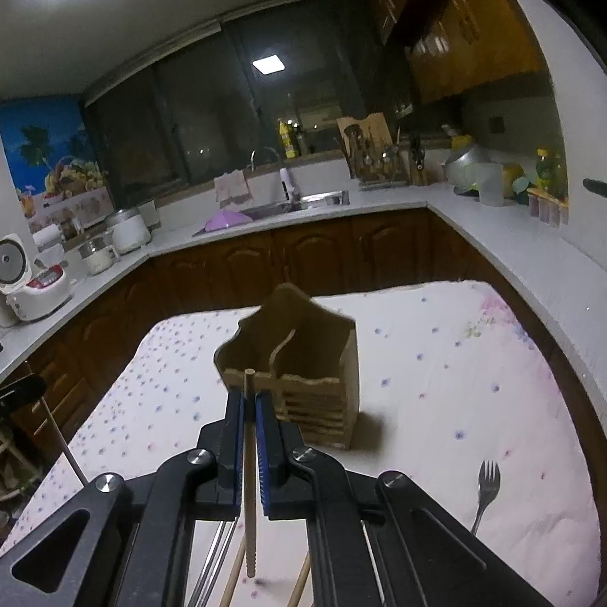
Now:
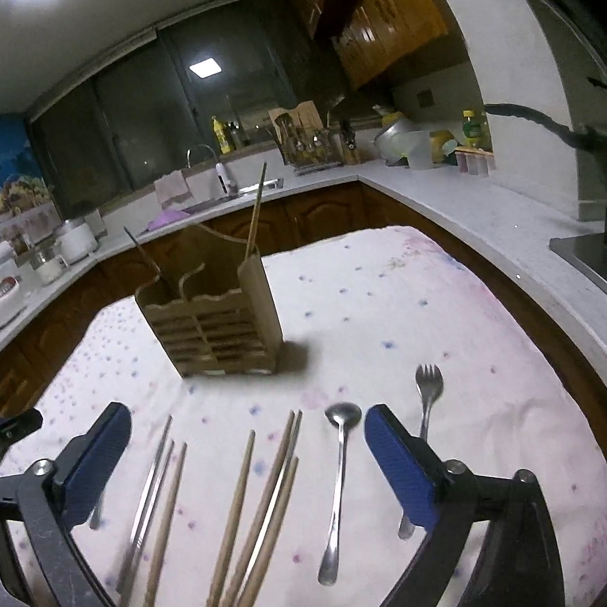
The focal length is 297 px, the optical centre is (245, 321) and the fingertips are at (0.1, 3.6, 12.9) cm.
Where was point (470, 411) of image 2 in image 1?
[515, 514]
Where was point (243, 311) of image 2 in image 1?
[335, 398]
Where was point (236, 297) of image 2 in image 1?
[331, 386]
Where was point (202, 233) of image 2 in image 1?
[299, 300]
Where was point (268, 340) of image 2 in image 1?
[350, 419]
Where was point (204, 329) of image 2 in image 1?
[287, 404]
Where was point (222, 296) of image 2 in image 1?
[316, 381]
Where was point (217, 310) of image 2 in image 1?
[307, 392]
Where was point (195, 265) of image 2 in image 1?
[286, 334]
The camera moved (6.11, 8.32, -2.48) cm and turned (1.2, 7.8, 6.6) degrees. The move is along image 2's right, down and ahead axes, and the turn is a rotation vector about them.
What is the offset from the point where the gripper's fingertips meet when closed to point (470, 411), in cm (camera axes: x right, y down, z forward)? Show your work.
Same point in image 1: (515, 514)
Lens distortion: too large to triangulate
Depth ≈ 20.5 cm
Right of the camera ≈ 20.6 cm
Down from the camera ≈ 8.3 cm
From the fingertips = (right, down, depth) − fingertips = (20.6, 8.3, 20.5) − (0.1, 3.6, 12.9) = (20.5, 4.7, 7.6) cm
Between the fingers? no
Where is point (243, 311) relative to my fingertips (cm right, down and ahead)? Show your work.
Same point in image 1: (335, 398)
Lens distortion: small
Corrected for the turn = (335, 398) rotated by (-1.2, -7.8, -6.6) degrees = (301, 394)
Disparity in y = 394 − 311 = 83 px
Pixels from centre = 394 − 321 = 73 px
Depth = (focal length × move down − pixels from centre × move ahead) / disparity = (297 × 8.32 − 73 × (-2.48)) / 83 = (2471.04 − (-181.04)) / 83 = 2652.08 / 83 = 32.0 cm
Right of the camera = (x − centre x) × depth / focal length = (243 − 245) × 32.0 / 297 = -0.2 cm
Down from the camera = (y − centre y) × depth / focal length = (311 − 321) × 32.0 / 297 = -1.1 cm
From the fingertips = (right, down, depth) − fingertips = (-0.2, -1.1, 32.0) − (0.1, 3.6, 12.9) = (-0.3, -4.7, 19.1) cm
Between the fingers? no
